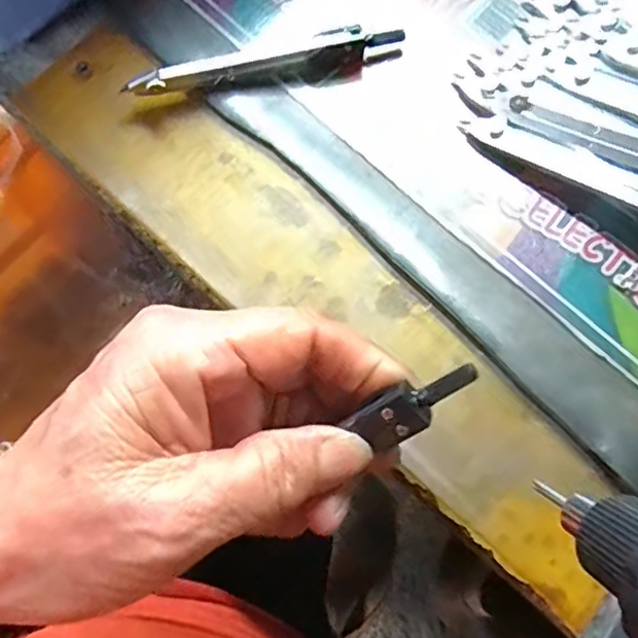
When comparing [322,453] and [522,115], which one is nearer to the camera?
[322,453]

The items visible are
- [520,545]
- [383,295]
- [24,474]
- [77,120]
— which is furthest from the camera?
[77,120]

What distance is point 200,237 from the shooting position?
0.775ft

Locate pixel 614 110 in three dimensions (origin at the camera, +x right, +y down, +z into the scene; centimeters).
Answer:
(11.0, -7.8, 22.8)

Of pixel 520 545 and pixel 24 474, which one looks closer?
pixel 24 474

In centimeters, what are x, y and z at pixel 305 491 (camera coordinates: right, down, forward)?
(-0.4, 4.5, 16.1)

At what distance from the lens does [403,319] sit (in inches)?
8.87

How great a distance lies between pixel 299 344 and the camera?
0.538 feet

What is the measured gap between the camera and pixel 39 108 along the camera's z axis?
0.25 metres

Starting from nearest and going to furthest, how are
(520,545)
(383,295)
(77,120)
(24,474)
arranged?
(24,474)
(520,545)
(383,295)
(77,120)

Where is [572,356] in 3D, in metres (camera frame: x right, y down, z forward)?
(0.090, 0.013, 0.216)

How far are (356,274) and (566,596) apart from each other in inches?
5.13

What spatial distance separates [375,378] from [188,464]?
0.184ft

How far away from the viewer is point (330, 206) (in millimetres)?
238

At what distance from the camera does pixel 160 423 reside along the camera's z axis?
15.1 centimetres

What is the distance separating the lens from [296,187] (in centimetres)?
24.0

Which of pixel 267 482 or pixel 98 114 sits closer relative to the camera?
pixel 267 482

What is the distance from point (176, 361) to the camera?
0.15 m

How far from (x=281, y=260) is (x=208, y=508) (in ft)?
0.36

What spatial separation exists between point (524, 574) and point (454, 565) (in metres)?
0.65

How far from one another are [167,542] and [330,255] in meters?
0.12

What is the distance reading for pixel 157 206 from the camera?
9.47 inches

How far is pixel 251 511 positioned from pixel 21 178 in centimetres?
35.8
